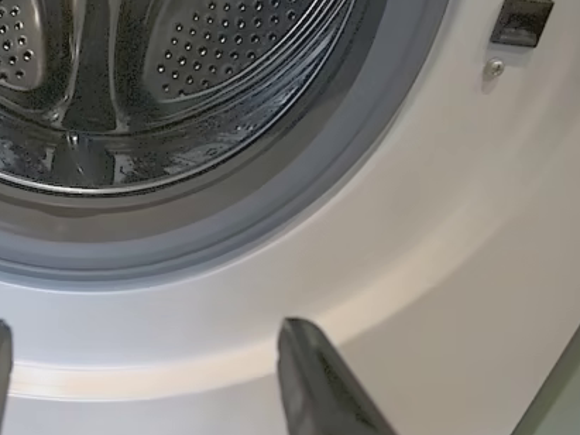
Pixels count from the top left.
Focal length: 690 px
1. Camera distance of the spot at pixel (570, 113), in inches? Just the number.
13.6
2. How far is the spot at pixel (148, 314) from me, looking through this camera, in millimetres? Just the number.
400
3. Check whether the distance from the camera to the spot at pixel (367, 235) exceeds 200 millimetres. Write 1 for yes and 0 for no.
1
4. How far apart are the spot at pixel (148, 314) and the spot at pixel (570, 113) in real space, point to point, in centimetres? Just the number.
23.9
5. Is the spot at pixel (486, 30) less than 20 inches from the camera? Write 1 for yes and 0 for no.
1
